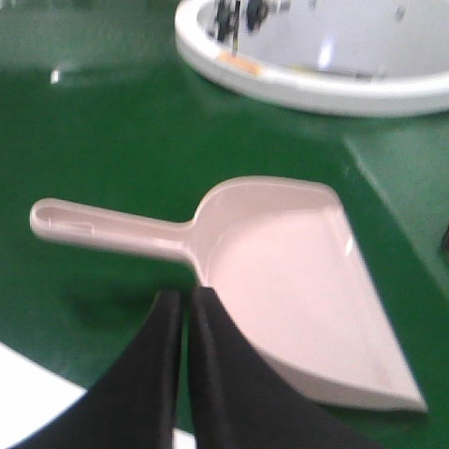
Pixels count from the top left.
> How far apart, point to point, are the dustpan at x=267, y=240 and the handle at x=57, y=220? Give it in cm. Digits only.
20.3
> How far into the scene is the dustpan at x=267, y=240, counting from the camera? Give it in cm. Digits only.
44.9
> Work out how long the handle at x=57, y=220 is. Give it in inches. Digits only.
4.5
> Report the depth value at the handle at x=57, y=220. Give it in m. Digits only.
0.348
